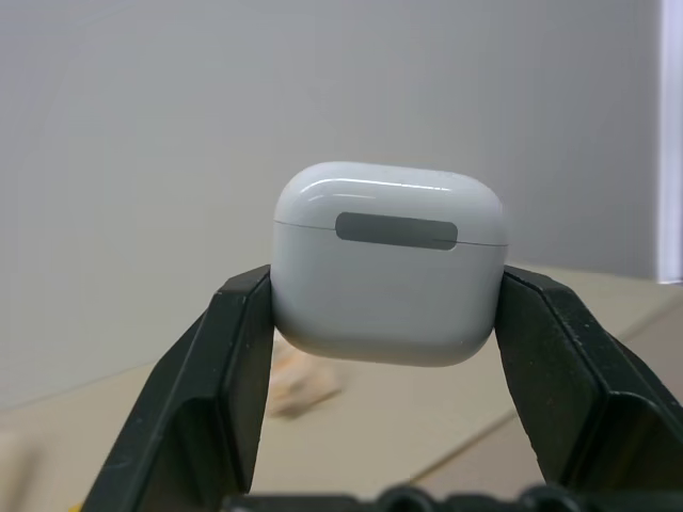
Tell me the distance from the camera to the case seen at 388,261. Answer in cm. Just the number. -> 8.5
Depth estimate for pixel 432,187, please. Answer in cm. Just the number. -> 8.5
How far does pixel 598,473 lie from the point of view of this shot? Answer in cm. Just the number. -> 6.3
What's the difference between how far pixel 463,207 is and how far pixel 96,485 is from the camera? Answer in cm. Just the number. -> 3.2
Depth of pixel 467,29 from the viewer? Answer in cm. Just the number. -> 76.2
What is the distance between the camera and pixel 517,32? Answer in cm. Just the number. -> 80.6
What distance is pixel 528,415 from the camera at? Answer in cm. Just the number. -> 7.6
